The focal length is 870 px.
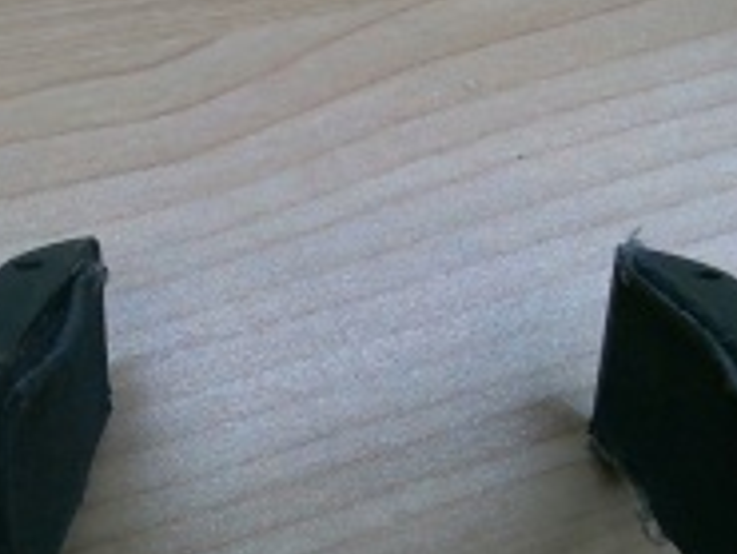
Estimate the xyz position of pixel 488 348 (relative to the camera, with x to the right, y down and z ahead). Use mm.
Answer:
(16, 10, 122)

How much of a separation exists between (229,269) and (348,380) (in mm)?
23

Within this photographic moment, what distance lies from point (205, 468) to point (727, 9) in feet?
0.39

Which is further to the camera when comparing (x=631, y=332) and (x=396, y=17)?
(x=396, y=17)

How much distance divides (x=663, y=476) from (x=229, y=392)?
2.15 inches

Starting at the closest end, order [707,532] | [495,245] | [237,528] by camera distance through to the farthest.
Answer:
[707,532], [237,528], [495,245]

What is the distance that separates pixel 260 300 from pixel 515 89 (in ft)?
0.18

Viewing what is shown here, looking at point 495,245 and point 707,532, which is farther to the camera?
point 495,245

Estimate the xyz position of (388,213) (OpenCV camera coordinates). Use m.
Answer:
(0.003, -0.009, 0.129)

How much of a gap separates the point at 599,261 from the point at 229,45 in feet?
0.22

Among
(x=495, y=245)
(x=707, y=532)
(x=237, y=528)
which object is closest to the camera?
(x=707, y=532)

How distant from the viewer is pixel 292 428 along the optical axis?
0.370 feet

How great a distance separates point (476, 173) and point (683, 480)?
65 mm

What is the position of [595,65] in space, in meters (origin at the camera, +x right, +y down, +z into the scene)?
(0.037, -0.035, 0.147)

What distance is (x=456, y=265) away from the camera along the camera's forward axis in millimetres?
127

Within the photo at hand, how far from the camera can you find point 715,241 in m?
0.13

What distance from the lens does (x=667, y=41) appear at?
15.1 cm

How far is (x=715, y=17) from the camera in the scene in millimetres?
155

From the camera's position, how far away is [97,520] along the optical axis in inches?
4.09

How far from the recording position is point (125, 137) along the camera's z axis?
12.8 centimetres

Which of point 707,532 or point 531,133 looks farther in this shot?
point 531,133

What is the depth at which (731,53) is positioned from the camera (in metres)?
0.15

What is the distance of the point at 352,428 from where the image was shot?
0.374ft
